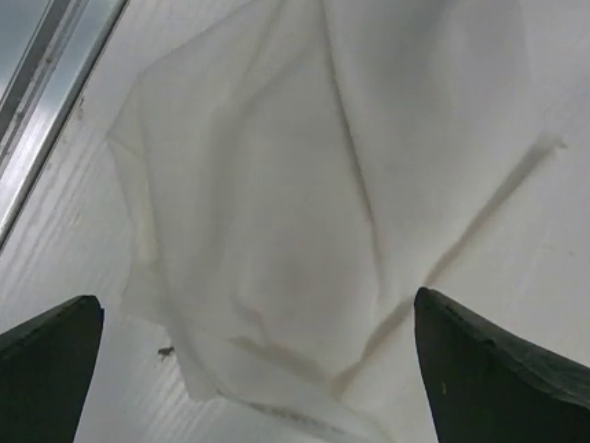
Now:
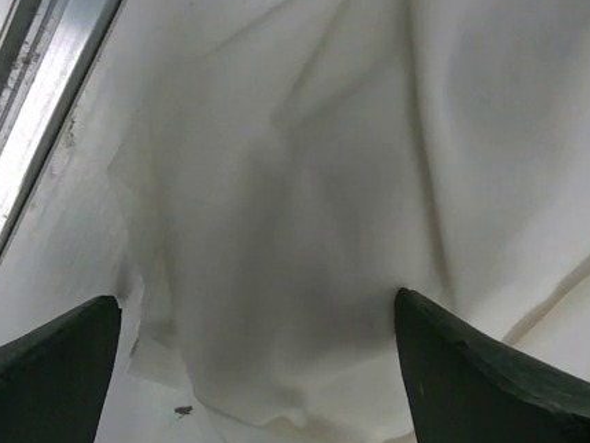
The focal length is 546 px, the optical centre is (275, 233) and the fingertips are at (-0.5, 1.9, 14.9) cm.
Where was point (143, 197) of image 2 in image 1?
[135, 157]
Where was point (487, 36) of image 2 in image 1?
[381, 26]
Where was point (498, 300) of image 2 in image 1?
[418, 247]
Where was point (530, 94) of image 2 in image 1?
[416, 70]
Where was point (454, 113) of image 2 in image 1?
[363, 85]
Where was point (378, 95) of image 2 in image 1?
[307, 73]
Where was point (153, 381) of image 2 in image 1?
[140, 319]
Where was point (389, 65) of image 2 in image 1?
[313, 51]
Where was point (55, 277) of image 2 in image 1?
[64, 226]
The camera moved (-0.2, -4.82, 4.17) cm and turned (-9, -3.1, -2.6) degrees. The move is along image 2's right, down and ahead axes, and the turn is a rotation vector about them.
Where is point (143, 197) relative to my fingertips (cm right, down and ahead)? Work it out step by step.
Same point in image 1: (135, 157)
Lens distortion: small
Corrected for the turn = (135, 157) rotated by (9, 3.1, 2.6) degrees = (167, 63)
Shift in y = 63 − 197 = -134 px
Pixels from centre = 63 − 233 = -170 px
Depth = (focal length × move down − pixels from centre × move ahead) ÷ shift = (546 × (-4.82) − (-170) × 4.17) ÷ (-134) = (-2631.72 − (-708.9)) ÷ (-134) = -1922.82 ÷ (-134) = 14.3 cm
Right of the camera = (x − centre x) × depth ÷ focal length = (143 − 275) × 14.3 ÷ 546 = -3.5 cm
Down from the camera = (y − centre y) × depth ÷ focal length = (197 − 233) × 14.3 ÷ 546 = -0.9 cm
From the fingertips = (right, down, depth) − fingertips = (-3.5, -0.9, 14.3) − (-0.5, 1.9, 14.9) = (-3.0, -2.8, -0.6) cm
If I closed now, would that point be between the fingertips? no
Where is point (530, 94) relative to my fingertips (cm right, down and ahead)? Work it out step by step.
Same point in image 1: (416, 70)
Lens distortion: small
Corrected for the turn = (416, 70) rotated by (9, 3.1, 2.6) degrees = (468, -25)
Shift in y = -25 − 94 = -119 px
Pixels from centre = -25 − 233 = -258 px
Depth = (focal length × move down − pixels from centre × move ahead) ÷ shift = (546 × (-4.82) − (-258) × 4.17) ÷ (-119) = (-2631.72 − (-1075.86)) ÷ (-119) = -1555.86 ÷ (-119) = 13.1 cm
Right of the camera = (x − centre x) × depth ÷ focal length = (530 − 275) × 13.1 ÷ 546 = 6.1 cm
Down from the camera = (y − centre y) × depth ÷ focal length = (94 − 233) × 13.1 ÷ 546 = -3.3 cm
From the fingertips = (right, down, depth) − fingertips = (6.1, -3.3, 13.1) − (-0.5, 1.9, 14.9) = (6.6, -5.2, -1.8) cm
If I closed now, would that point be between the fingertips? no
